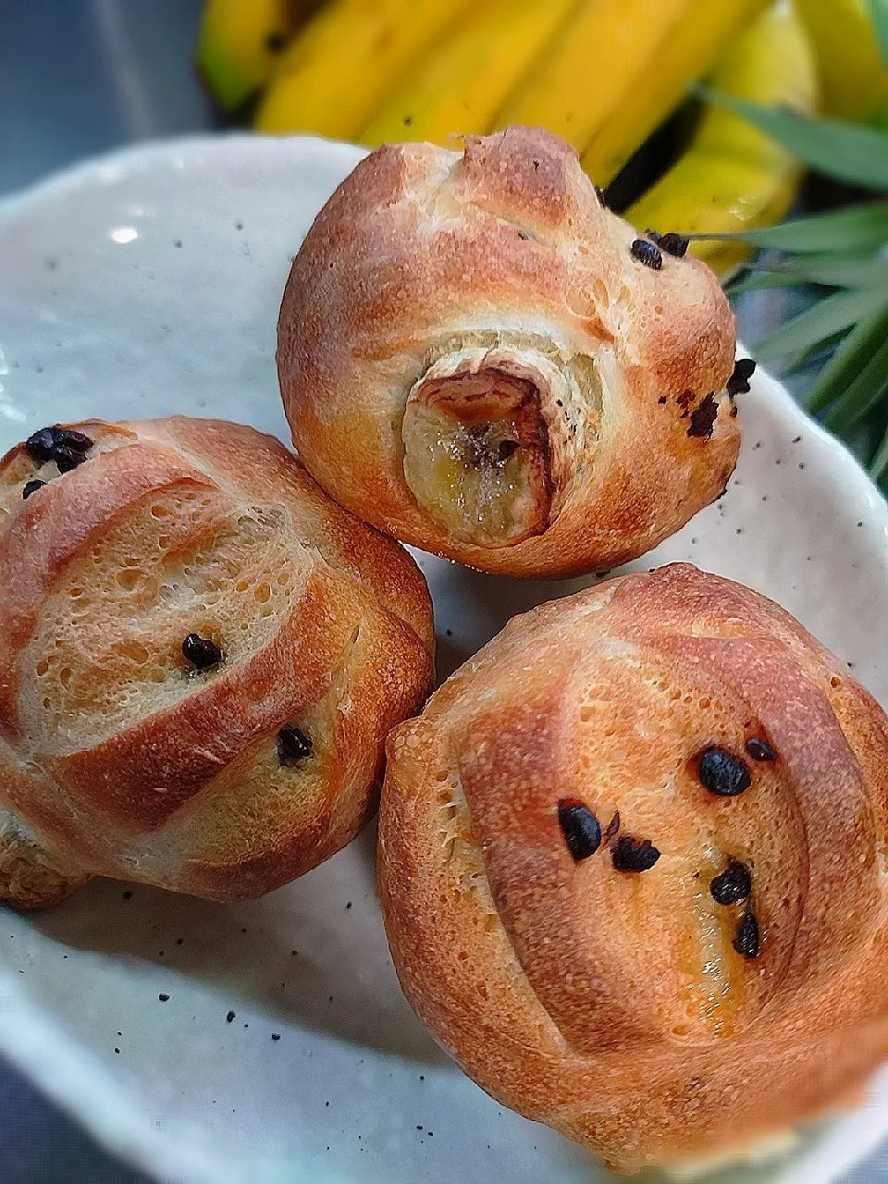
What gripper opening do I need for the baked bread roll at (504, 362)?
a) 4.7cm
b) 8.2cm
b) 8.2cm
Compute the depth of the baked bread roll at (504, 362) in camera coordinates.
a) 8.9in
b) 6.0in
a) 8.9in
